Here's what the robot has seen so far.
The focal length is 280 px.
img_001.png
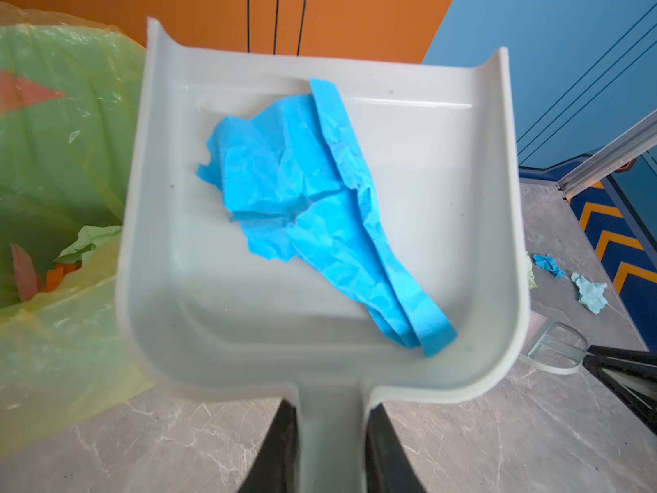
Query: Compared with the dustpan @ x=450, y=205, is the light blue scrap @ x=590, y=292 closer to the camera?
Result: No
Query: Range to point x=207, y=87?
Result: 11.0 centimeters
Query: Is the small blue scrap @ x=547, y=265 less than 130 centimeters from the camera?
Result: Yes
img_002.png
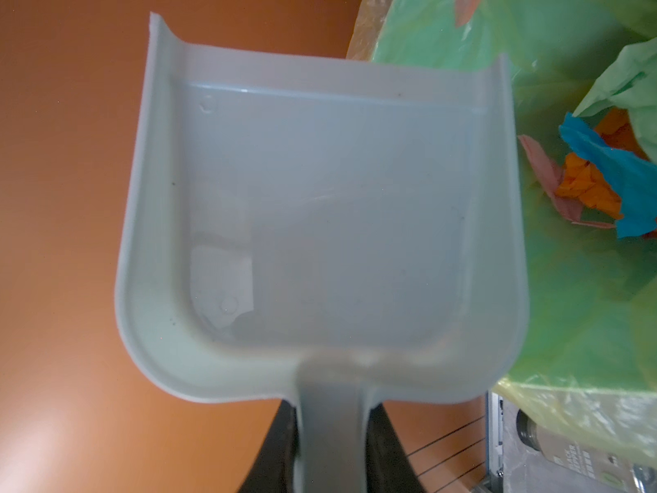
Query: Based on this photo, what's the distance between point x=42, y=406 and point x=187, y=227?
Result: 31.7 centimeters
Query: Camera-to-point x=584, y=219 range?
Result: 24.9 centimeters
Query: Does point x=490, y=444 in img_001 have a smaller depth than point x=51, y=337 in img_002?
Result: No
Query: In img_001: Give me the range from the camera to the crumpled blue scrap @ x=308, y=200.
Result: 10.6 centimeters
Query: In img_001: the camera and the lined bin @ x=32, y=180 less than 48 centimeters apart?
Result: Yes
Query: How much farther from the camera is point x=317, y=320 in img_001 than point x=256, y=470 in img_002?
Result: 3.8 centimeters
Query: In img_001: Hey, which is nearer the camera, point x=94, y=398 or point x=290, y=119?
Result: Point x=290, y=119
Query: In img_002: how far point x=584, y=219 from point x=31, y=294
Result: 50.9 centimeters
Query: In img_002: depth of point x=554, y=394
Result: 10.3 centimeters
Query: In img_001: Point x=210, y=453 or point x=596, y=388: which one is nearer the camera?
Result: Point x=210, y=453
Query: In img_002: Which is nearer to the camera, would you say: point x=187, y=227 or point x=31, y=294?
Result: Point x=187, y=227
